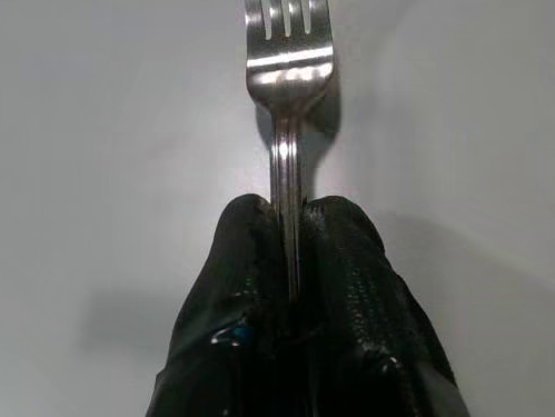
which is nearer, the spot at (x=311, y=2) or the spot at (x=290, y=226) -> the spot at (x=290, y=226)
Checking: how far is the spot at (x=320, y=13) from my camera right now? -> 11.8 cm
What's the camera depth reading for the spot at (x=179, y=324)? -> 7.8 cm
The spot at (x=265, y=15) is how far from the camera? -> 12.1 cm
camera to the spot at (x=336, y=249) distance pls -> 7.8 cm
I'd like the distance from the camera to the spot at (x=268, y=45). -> 11.5 cm
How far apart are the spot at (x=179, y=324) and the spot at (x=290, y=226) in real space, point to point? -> 3.2 cm
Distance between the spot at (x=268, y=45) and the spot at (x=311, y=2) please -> 1.8 cm
